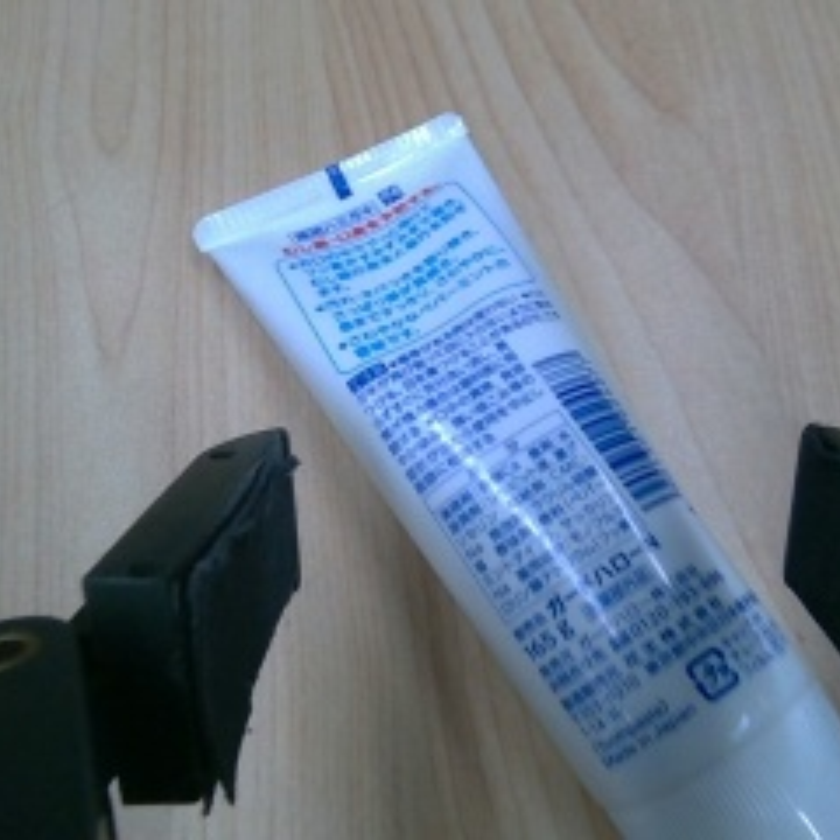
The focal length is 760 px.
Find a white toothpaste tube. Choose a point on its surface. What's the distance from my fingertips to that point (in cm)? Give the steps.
Where the fingertips would meet: pixel (538, 463), depth ≈ 11.2 cm
White toothpaste tube: pixel (379, 260), depth ≈ 14.6 cm
Ahead = object depth - fingertip depth = 14.6 - 11.2 = 3.4 cm
Right of the fingertips ≈ -2.8 cm
Down from the fingertips ≈ -3.7 cm
Distance = sqrt(ahead^2 + right^2 + down^2) = sqrt(3.4^2 + (-2.8)^2 + (-3.7)^2) = 5.8 cm
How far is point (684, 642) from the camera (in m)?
0.112
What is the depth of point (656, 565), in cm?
11.5
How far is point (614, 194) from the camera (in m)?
0.171
